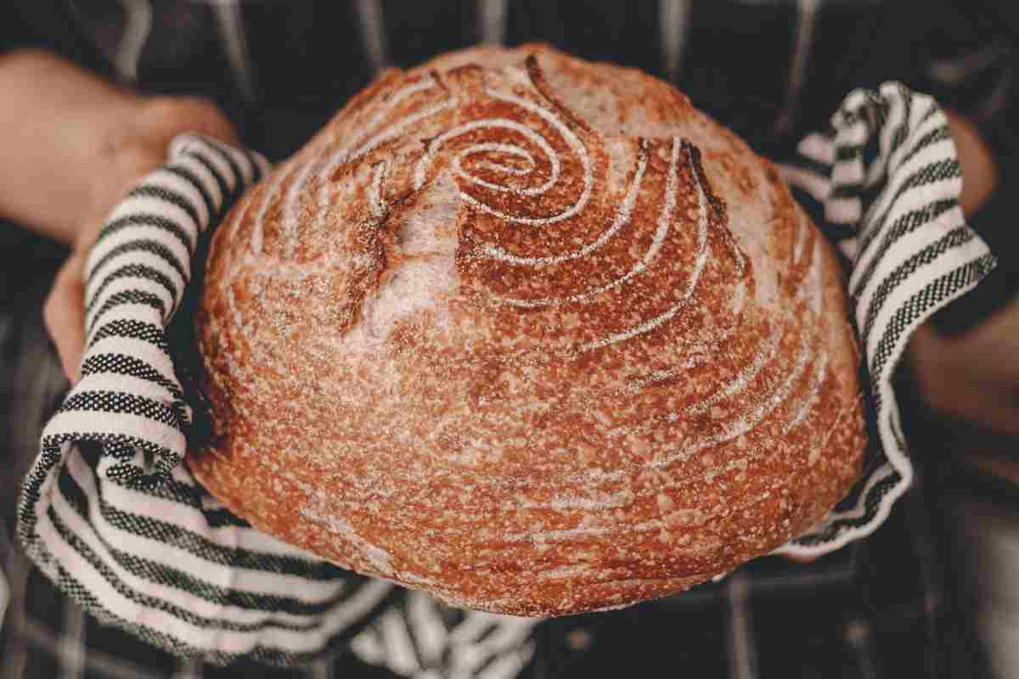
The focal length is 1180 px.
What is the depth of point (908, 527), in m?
0.612
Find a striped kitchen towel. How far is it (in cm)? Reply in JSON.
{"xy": [311, 603], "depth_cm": 46.0}
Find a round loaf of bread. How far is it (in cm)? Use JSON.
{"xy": [525, 340], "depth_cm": 37.8}
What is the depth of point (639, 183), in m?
0.402
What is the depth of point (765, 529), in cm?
40.3
